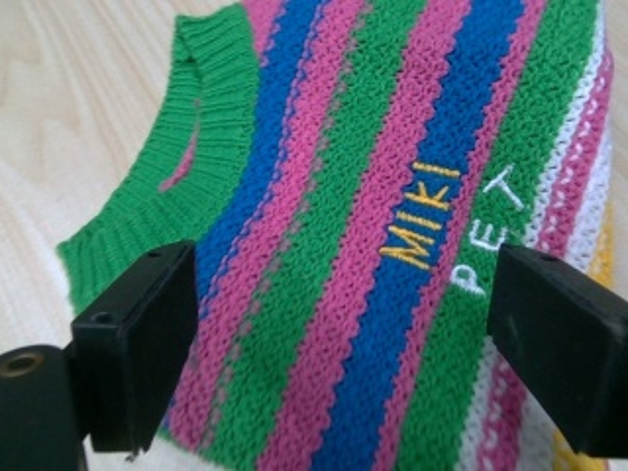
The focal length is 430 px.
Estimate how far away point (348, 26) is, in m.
0.137
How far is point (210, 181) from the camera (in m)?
0.138
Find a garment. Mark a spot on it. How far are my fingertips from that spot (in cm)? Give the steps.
Where the fingertips would meet: at (335, 260), depth ≈ 11.2 cm
Garment: at (379, 138), depth ≈ 13.0 cm
Forward = object depth − fingertip depth = 13.0 − 11.2 = 1.8 cm
Right of the fingertips ≈ 1.5 cm
Down from the fingertips ≈ -3.6 cm
Distance = √(forward² + right² + down²) = √(1.8² + 1.5² + (-3.6)²) = 4.3 cm
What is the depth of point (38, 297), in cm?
14.4
